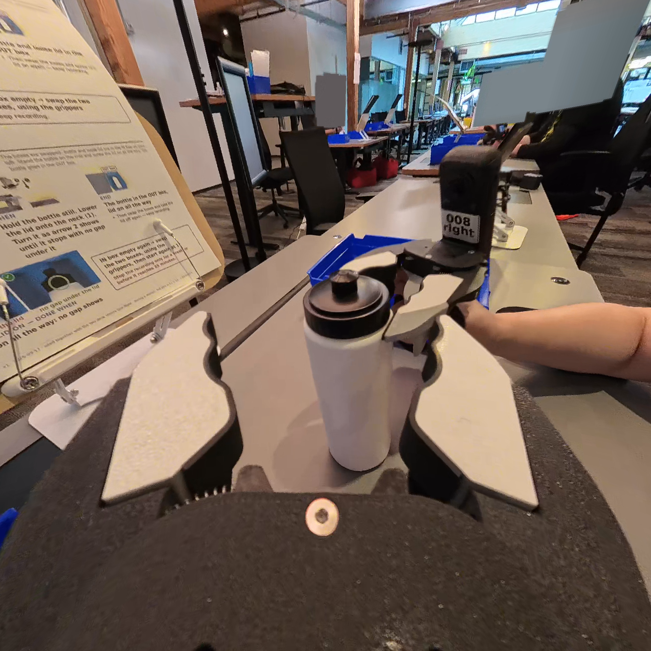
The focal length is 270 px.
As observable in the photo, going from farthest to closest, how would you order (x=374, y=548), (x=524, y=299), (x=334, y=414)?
1. (x=524, y=299)
2. (x=334, y=414)
3. (x=374, y=548)

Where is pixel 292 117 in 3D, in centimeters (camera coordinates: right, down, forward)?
(-34.2, -216.8, 285.1)

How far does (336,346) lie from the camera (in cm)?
19.1

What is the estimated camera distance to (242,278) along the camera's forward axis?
688mm

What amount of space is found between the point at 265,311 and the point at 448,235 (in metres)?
0.386

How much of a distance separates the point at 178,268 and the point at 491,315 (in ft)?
1.343

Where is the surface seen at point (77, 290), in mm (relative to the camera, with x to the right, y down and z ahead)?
(-253, -35, 278)

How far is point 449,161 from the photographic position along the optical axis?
8.83 inches

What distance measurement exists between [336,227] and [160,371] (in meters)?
1.065

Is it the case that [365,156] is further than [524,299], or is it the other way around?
[365,156]

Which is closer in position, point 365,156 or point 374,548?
point 374,548

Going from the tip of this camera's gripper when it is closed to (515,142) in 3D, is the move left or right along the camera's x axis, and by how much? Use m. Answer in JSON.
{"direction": "right", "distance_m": 0.561}

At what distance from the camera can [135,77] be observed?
215.9cm

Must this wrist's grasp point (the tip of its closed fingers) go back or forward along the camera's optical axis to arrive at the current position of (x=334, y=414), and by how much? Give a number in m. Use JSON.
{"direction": "forward", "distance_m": 0.096}

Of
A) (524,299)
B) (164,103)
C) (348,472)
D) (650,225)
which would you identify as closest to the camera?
(348,472)

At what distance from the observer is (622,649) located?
0.040 metres

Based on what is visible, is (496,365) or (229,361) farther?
(229,361)

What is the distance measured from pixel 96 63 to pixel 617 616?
531mm

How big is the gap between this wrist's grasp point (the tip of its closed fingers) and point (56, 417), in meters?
0.449

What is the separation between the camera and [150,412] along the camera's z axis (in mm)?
72

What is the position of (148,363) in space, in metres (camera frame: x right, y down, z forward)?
(-0.058, 0.012, 0.089)

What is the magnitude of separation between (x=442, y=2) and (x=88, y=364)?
273.92 inches

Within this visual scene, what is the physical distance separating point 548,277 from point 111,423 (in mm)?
800

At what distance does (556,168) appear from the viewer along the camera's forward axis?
1655mm

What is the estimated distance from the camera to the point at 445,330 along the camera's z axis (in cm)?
11.0

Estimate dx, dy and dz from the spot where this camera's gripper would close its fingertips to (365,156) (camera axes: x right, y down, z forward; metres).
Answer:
(0.652, -2.754, 4.318)

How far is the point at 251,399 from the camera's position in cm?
38.7
